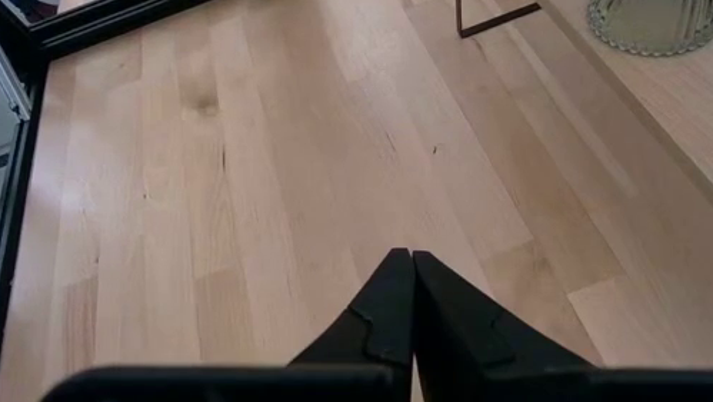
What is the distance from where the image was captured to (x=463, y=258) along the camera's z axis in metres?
0.36

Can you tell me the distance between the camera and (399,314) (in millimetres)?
73

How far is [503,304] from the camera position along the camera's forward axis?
0.34 metres

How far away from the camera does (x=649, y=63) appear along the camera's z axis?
244 mm

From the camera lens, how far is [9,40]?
606 mm

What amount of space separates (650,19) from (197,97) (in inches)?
17.85

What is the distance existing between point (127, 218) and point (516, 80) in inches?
16.10

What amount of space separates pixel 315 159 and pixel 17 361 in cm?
31.8

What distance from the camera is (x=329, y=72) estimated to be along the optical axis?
50.8cm

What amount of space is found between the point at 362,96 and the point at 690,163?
1.047 feet

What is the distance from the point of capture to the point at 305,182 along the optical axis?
44.0cm

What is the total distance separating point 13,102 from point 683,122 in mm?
702

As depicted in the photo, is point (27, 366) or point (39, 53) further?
point (39, 53)

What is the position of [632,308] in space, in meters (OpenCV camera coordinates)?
(0.193, 0.075, 0.317)

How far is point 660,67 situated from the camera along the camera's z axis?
9.46 inches

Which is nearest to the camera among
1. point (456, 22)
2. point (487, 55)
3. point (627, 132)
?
point (627, 132)

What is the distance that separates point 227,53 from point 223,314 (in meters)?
0.33

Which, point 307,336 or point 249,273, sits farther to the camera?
point 249,273

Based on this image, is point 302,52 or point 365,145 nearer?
point 365,145

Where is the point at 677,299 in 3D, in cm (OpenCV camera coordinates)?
(22.3, 6.8, 31.3)

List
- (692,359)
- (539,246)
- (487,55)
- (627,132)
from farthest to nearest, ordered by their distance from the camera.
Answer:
1. (487,55)
2. (627,132)
3. (539,246)
4. (692,359)

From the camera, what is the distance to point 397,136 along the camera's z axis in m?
0.44

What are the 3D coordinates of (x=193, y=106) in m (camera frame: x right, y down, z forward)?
(-0.186, -0.108, 0.530)
